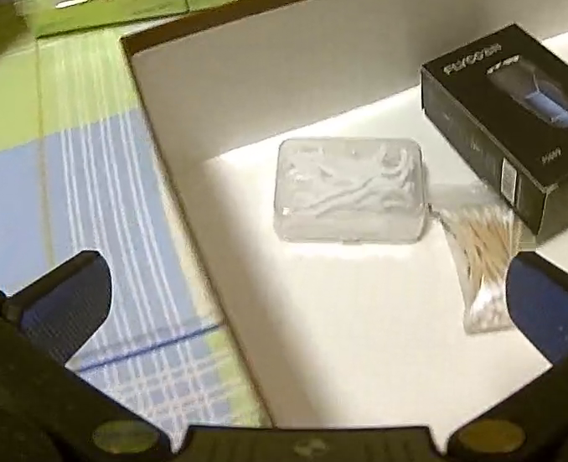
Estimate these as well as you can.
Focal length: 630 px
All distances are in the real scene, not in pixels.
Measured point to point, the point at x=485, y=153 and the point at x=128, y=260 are 218 mm apart.
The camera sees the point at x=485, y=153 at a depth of 347 mm.
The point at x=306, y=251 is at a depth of 361 mm.
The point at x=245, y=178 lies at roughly 387 mm from the camera.
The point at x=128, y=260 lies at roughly 365 mm from the camera.
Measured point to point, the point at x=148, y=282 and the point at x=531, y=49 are 276 mm apart.
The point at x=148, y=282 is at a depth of 358 mm.
